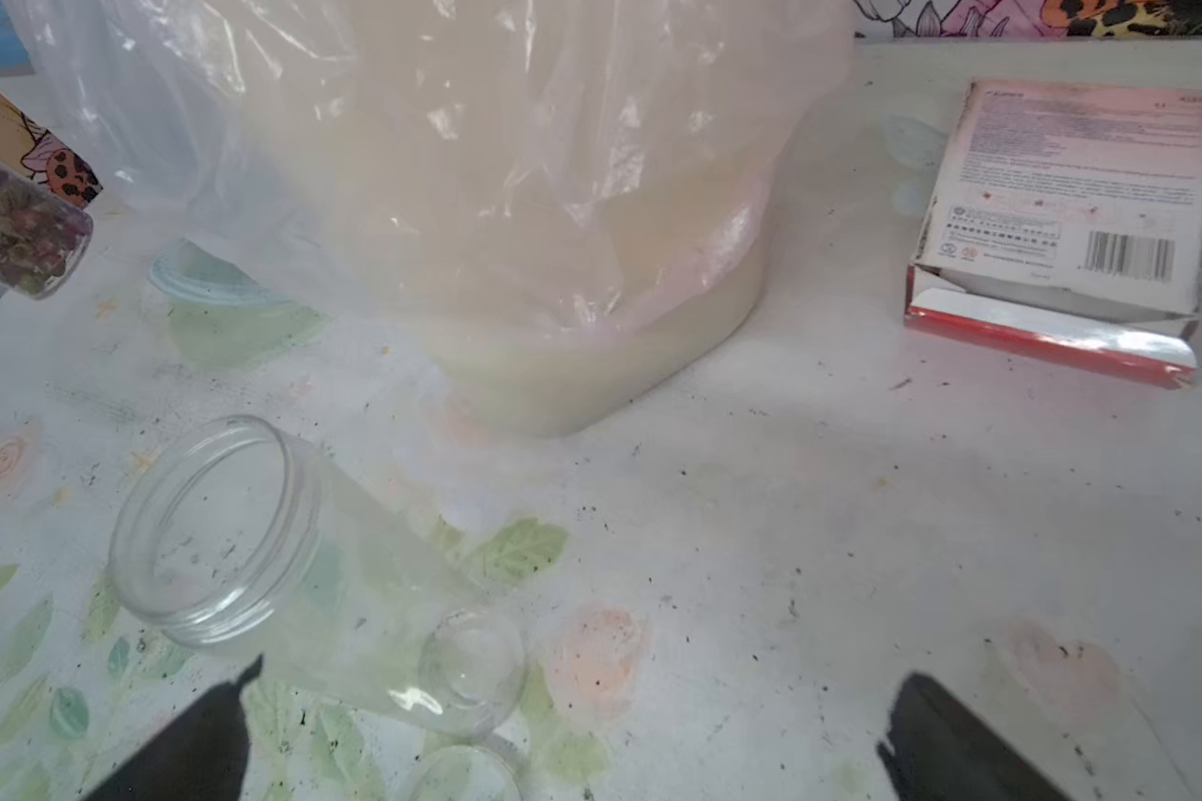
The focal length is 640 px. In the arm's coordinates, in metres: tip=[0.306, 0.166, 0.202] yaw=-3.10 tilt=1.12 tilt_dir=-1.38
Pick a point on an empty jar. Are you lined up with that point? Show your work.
Empty jar: pixel (279, 568)
Going straight down, the gripper lands at: (709, 798)
Offset right in the picture ≈ -0.081 m
Offset up in the picture ≈ 0.035 m
Picture right, in the arm's axes = (cos(yaw), sin(yaw)) = (cos(-3.10), sin(-3.10)) = (-0.999, -0.042)
Picture up, in the arm's axes = (-sin(yaw), cos(yaw)) = (0.042, -0.999)
Move = offset right × picture right + offset up × picture up = -0.081 × (-0.999, -0.042) + 0.035 × (0.042, -0.999) = (0.082, -0.032) m
Target = tip + move = (0.306, 0.166) + (0.082, -0.032) = (0.388, 0.134) m
Distance to move = √(0.082² + (-0.032)²) = 0.088 m
Lined up (within 0.02 m)? 0.088 ≥ 0.02, so no
